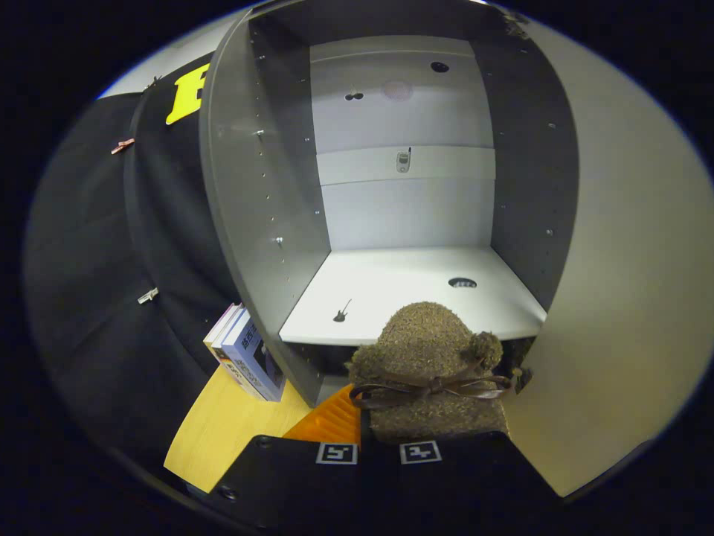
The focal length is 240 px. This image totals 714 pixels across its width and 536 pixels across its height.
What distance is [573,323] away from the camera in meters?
0.17

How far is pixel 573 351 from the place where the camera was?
0.16m

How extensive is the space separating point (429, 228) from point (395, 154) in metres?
0.19

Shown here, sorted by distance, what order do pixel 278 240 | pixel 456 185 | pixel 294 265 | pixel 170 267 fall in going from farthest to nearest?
pixel 170 267 > pixel 456 185 > pixel 294 265 > pixel 278 240

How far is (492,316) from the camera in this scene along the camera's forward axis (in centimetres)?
26.6

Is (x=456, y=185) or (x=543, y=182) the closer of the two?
(x=543, y=182)

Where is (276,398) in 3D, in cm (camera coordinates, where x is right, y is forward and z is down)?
(-19.4, 46.2, 33.8)

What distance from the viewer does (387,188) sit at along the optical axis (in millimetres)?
460

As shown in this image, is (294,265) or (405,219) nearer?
(294,265)

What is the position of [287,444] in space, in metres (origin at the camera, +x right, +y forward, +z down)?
(-0.027, 0.063, 0.072)

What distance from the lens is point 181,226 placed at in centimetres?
65.5

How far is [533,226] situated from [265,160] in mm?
379

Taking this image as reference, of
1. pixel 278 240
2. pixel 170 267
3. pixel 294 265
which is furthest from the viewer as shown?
pixel 170 267

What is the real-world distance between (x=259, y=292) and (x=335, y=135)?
375 mm

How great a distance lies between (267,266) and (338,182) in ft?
0.92

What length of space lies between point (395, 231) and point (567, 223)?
13.82 inches

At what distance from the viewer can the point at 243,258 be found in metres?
0.23

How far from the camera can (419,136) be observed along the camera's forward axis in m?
0.39

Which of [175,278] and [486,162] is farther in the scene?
[175,278]

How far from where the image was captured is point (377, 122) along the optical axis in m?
0.39

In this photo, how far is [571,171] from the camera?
16.2 centimetres

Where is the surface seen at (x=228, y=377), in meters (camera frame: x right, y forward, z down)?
(-0.370, 0.550, 0.343)

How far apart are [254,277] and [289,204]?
15.0cm
